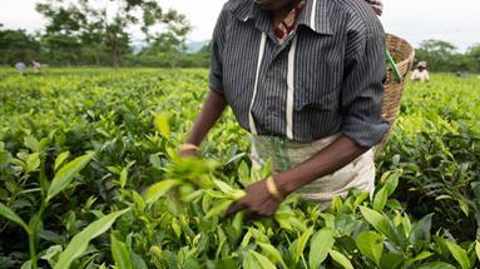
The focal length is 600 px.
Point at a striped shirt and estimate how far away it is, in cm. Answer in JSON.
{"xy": [303, 68], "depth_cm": 149.9}
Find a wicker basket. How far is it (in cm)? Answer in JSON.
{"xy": [392, 83], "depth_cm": 182.7}
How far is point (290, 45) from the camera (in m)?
1.505
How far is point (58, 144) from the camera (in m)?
2.128
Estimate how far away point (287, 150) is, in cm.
168.3
